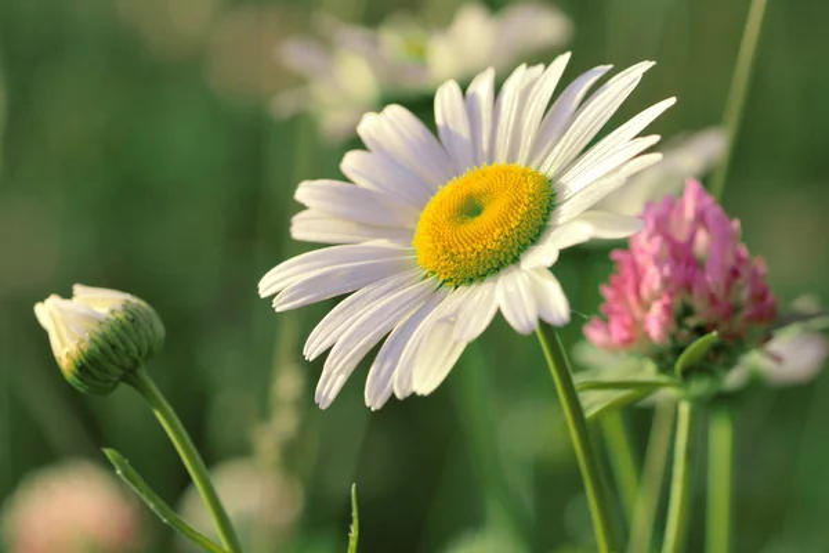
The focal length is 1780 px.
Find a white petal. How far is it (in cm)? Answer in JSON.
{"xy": [325, 261], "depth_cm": 19.6}
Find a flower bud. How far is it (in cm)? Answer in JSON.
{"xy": [100, 336], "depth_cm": 19.2}
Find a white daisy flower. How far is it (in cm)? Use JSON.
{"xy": [458, 224], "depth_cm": 19.6}
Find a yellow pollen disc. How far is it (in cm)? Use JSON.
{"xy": [482, 223], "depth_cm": 19.2}
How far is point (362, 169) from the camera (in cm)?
20.9
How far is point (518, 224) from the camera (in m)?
0.19
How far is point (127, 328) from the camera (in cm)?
19.4
